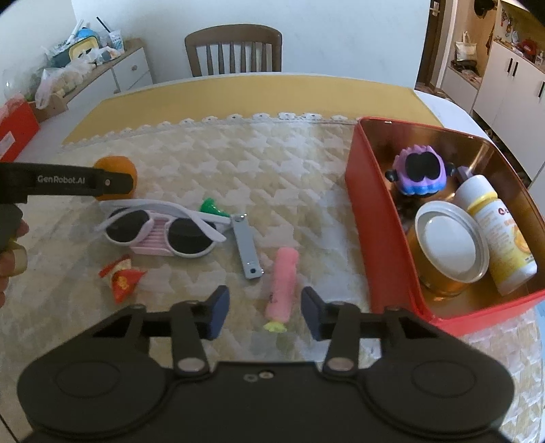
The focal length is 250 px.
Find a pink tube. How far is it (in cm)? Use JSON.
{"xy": [282, 284], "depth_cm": 16.6}
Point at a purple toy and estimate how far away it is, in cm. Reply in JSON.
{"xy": [420, 173], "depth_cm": 17.6}
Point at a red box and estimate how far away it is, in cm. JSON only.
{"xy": [385, 238], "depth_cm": 14.7}
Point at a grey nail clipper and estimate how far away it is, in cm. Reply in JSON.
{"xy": [246, 246], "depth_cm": 19.1}
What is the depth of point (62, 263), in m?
0.197
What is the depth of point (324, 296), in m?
0.174
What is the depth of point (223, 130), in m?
0.299
